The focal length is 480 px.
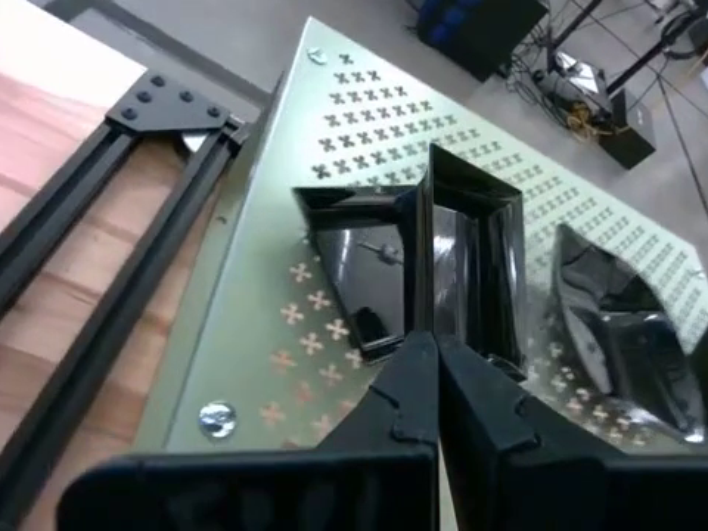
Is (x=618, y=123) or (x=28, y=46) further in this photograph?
(x=618, y=123)

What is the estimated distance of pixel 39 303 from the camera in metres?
0.257

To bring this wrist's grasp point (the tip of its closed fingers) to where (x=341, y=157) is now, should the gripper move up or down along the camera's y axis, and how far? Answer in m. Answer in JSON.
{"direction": "up", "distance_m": 0.065}

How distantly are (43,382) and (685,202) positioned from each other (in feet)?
12.679

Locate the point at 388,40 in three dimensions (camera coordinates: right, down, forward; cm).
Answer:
(17.7, -112.1, 237.4)

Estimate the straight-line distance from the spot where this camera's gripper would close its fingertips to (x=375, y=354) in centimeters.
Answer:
4.2

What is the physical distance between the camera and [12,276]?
0.244 m

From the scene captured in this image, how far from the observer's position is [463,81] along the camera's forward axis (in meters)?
2.539

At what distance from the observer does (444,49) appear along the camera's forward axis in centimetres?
256.0

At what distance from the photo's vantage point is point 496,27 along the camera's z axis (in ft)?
7.930

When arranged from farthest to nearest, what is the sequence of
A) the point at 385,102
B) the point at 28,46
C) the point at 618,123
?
the point at 618,123 → the point at 28,46 → the point at 385,102

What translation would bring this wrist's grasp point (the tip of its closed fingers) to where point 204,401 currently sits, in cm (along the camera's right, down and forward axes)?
(-5.8, 1.5, 1.7)

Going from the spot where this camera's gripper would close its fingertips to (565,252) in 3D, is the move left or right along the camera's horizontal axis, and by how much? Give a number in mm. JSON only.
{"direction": "right", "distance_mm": 72}

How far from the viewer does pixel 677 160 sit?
3502mm

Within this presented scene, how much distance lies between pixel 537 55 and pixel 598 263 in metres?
3.429

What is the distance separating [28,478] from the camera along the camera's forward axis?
210mm

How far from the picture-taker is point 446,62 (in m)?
2.549

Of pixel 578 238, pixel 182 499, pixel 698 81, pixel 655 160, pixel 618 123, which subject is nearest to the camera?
pixel 182 499

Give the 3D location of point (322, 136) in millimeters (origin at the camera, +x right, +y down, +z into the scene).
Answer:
(-13, -54, 202)

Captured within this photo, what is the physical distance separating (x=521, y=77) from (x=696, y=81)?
10.084 ft

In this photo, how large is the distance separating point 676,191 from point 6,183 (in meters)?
3.862

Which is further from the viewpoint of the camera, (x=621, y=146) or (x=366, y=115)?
(x=621, y=146)

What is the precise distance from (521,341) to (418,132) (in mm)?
136

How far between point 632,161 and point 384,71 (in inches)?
134.04

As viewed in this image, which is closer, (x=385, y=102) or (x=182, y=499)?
(x=182, y=499)

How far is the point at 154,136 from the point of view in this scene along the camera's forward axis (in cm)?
33.6

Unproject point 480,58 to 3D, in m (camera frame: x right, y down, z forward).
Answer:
(0.696, -1.140, 2.572)
